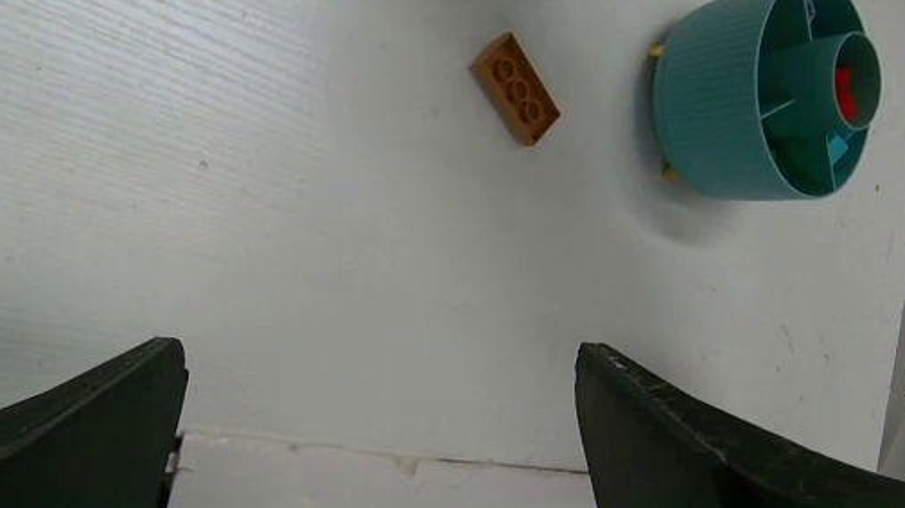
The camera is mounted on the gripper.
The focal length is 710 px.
<question>Nudging the orange lego @ (505, 72) sideways with fingers on its right side in the camera's view: away from the gripper or toward the gripper?</question>
<answer>toward the gripper</answer>
<question>Would nudging the orange lego @ (505, 72) a little to the left in the camera's view make the gap between the orange lego @ (505, 72) and the gripper smaller or larger?</question>
<answer>smaller</answer>
